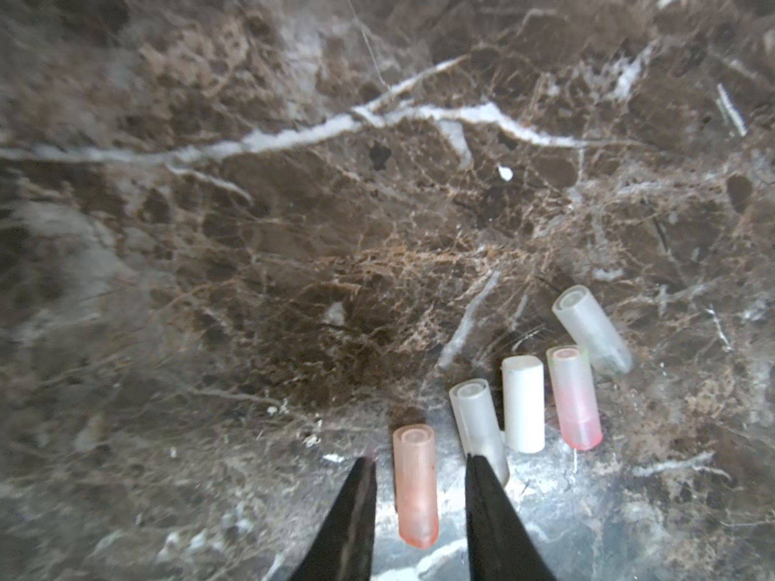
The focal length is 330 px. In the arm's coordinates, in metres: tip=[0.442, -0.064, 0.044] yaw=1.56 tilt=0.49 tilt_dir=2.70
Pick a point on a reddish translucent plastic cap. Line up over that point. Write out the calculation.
Reddish translucent plastic cap: pixel (415, 483)
Going straight down, the gripper lands at: (410, 446)
Offset right in the image ≈ 0.002 m
Offset up in the image ≈ -0.012 m
Image right, in the arm's axes = (cos(yaw), sin(yaw)) = (cos(1.56), sin(1.56)) = (0.011, 1.000)
Image up, in the arm's axes = (-sin(yaw), cos(yaw)) = (-1.000, 0.011)
Move = offset right × image right + offset up × image up = 0.002 × (0.011, 1.000) + (-0.012) × (-1.000, 0.011) = (0.012, 0.002) m
Goal = tip + move = (0.442, -0.064) + (0.012, 0.002) = (0.454, -0.062) m
Length of the move = √(0.012² + 0.002²) = 0.012 m
Lined up already (within 0.02 m)? 0.012 < 0.02, so yes
